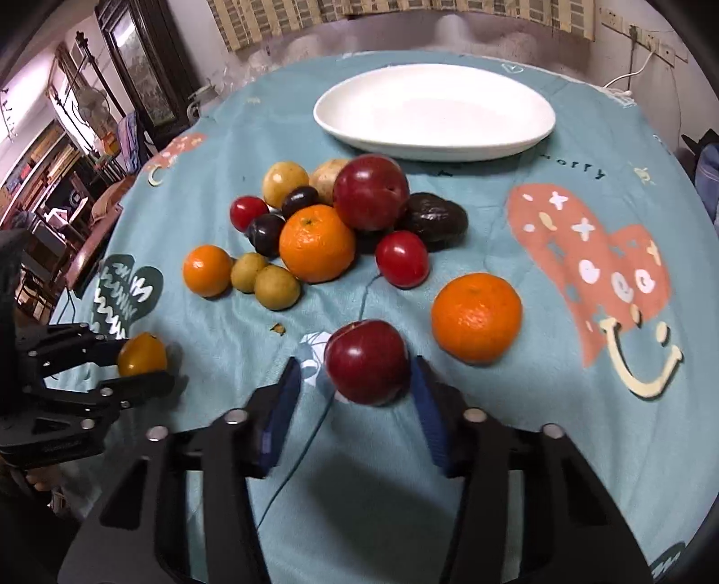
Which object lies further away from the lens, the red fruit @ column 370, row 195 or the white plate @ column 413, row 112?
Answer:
white plate
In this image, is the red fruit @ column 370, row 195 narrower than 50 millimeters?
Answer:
Yes.
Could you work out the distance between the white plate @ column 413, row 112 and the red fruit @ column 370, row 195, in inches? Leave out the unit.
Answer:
8.0
